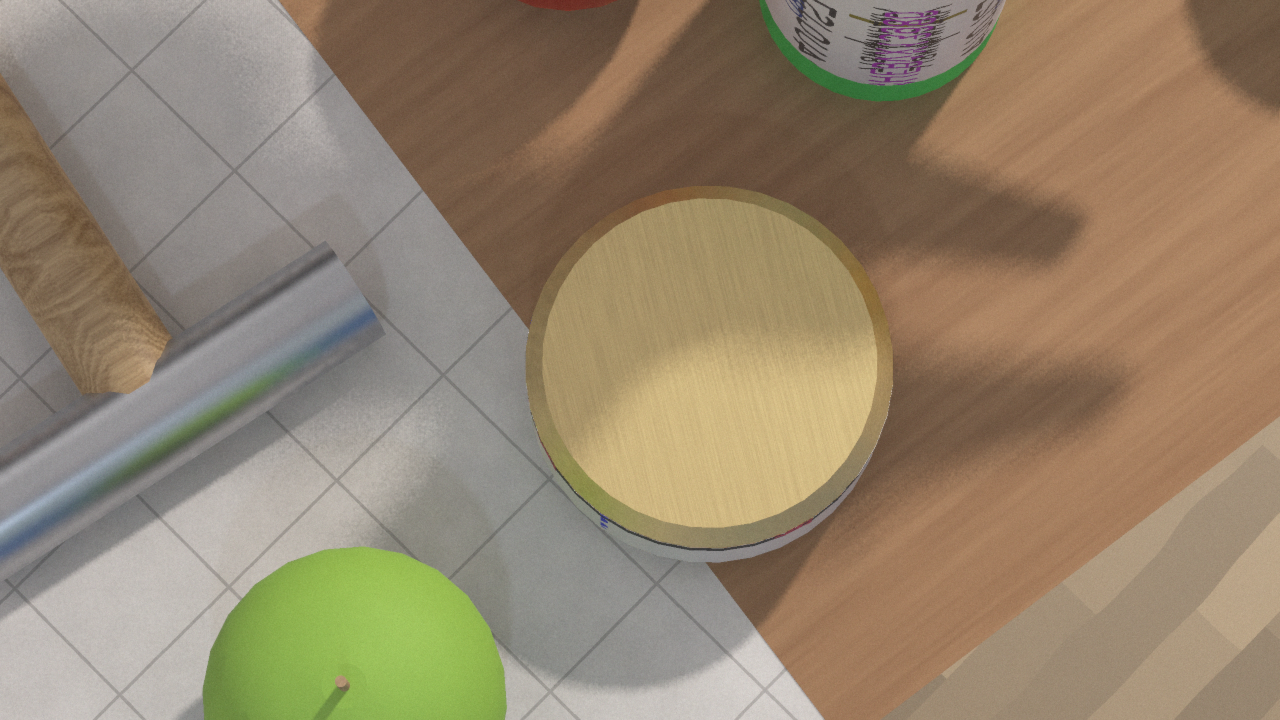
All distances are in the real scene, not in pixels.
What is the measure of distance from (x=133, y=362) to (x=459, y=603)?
99 mm

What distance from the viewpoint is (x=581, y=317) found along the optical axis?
2.647 ft

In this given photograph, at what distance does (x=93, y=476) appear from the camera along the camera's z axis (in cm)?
81.0

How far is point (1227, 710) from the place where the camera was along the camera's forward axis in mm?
1452

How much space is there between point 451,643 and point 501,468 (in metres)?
0.073

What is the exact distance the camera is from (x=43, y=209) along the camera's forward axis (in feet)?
2.696

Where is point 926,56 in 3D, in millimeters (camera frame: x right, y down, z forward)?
(67, -71, 816)

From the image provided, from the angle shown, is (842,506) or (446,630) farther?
(842,506)

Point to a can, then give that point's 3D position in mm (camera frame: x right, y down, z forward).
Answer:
[708,373], at (16, 3, 804)

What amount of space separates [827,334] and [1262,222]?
118mm

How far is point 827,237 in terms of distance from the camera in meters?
0.813

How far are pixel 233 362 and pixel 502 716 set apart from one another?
10.5cm

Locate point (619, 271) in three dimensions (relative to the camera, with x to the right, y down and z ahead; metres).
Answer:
(-0.005, -0.020, 0.809)

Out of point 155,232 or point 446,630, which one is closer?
point 446,630

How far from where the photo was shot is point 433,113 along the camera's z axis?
2.794 feet

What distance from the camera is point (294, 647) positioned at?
2.515 ft

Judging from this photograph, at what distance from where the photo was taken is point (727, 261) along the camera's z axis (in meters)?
0.809
